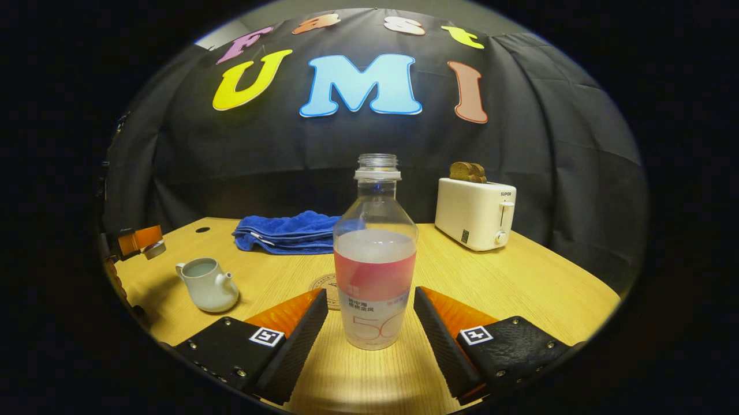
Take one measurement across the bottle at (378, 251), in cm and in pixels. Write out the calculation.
True size ≈ 5.1 cm
Endpoints: (333, 251), (415, 251)
Size in pixels = 415 − 333 = 82 px
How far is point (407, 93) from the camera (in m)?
0.453
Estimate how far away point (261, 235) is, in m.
0.364
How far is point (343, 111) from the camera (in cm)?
46.3
